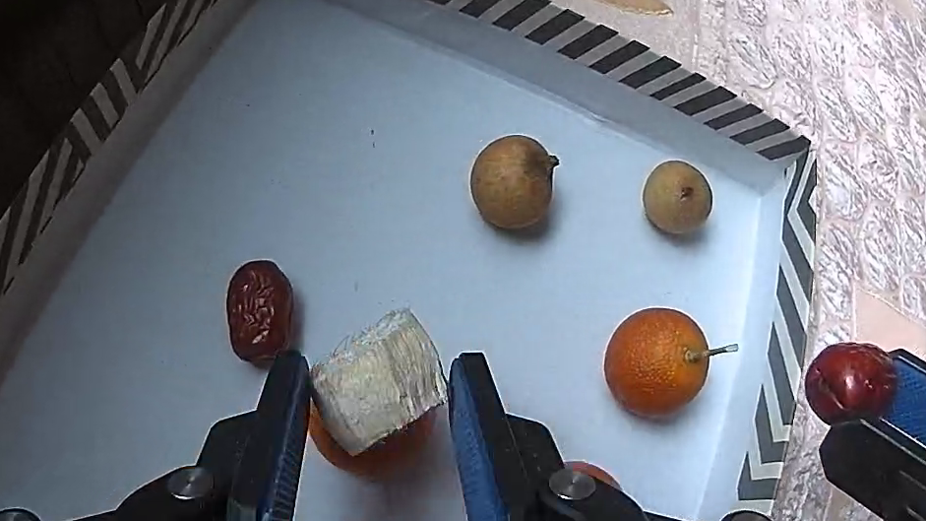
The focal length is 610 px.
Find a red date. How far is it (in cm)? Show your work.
Position in the image: (261, 301)
Edges: (260, 260), (260, 363)
Size in pixels = 363 - 260 = 103 px
Real size ≈ 2.9 cm
Distance = focal length × real size / size in pixels = 610 × 2.9 / 103 = 17.2 cm
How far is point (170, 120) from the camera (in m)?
0.200
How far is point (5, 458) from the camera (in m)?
0.150
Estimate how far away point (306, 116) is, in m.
0.204
